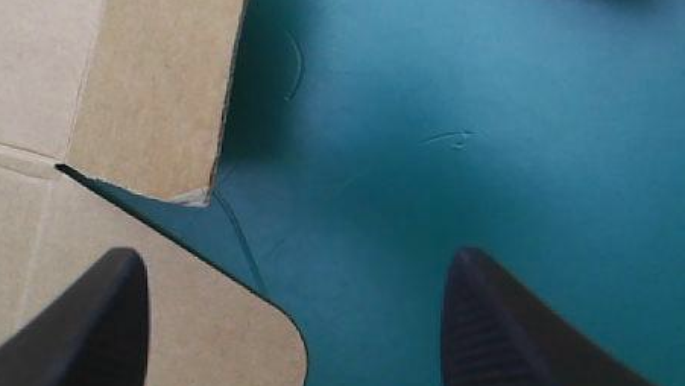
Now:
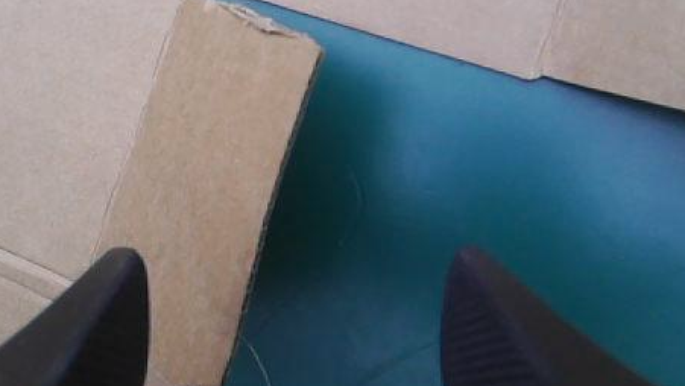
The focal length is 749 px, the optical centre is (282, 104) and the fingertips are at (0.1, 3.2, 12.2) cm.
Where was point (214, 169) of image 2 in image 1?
[182, 25]
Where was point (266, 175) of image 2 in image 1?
[232, 12]
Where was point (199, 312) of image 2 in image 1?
[183, 135]
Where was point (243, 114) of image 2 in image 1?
out of view
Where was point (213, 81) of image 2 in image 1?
out of view
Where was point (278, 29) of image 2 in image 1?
out of view
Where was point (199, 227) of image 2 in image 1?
[174, 73]
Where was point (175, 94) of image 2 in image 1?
out of view
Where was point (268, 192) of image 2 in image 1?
[235, 25]
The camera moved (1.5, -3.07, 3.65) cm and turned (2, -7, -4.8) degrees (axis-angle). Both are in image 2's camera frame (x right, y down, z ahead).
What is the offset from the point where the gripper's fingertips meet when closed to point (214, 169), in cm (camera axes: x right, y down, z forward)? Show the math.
Match in image 1: (182, 25)
Lens distortion: small
Without the rotation = (182, 25) rotated by (-2, 7, 4.8) degrees = (280, 48)
Disparity in y = 48 − 169 = -121 px
Pixels from centre = 48 − 104 = -56 px
Depth = (focal length × move down − pixels from centre × move ahead) / disparity = (749 × (-3.07) − (-56) × 3.65) / (-121) = (-2299.43 − (-204.4)) / (-121) = -2095.03 / (-121) = 17.3 cm
Right of the camera = (x − centre x) × depth / focal length = (214 − 282) × 17.3 / 749 = -1.6 cm
Down from the camera = (y − centre y) × depth / focal length = (169 − 104) × 17.3 / 749 = 1.5 cm
From the fingertips = (right, down, depth) − fingertips = (-1.6, 1.5, 17.3) − (0.1, 3.2, 12.2) = (-1.7, -1.7, 5.1) cm
Would the fingertips close on that exact spot? no
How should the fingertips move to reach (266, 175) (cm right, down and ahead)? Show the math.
Match in image 1: (232, 12)
Lens distortion: small
Without the rotation = (232, 12) rotated by (-2, 7, 4.8) degrees = (330, 38)
Disparity in y = 38 − 175 = -137 px
Pixels from centre = 38 − 104 = -66 px
Depth = (focal length × move down − pixels from centre × move ahead) / disparity = (749 × (-3.07) − (-66) × 3.65) / (-137) = (-2299.43 − (-240.9)) / (-137) = -2058.53 / (-137) = 15.0 cm
Right of the camera = (x − centre x) × depth / focal length = (266 − 282) × 15.0 / 749 = -0.3 cm
Down from the camera = (y − centre y) × depth / focal length = (175 − 104) × 15.0 / 749 = 1.4 cm
From the fingertips = (right, down, depth) − fingertips = (-0.3, 1.4, 15.0) − (0.1, 3.2, 12.2) = (-0.4, -1.8, 2.8) cm
Would the fingertips close on that exact spot? no
